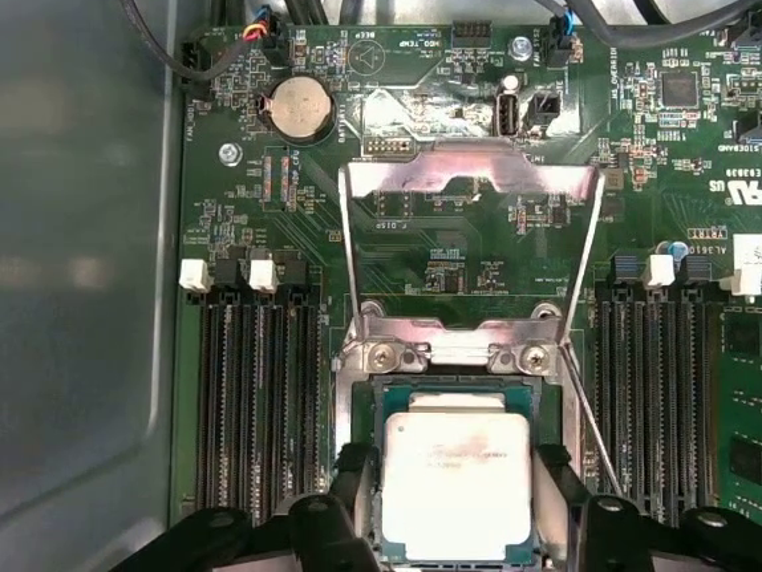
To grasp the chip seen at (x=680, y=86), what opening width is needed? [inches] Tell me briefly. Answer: About 0.5 inches, judging by the image.
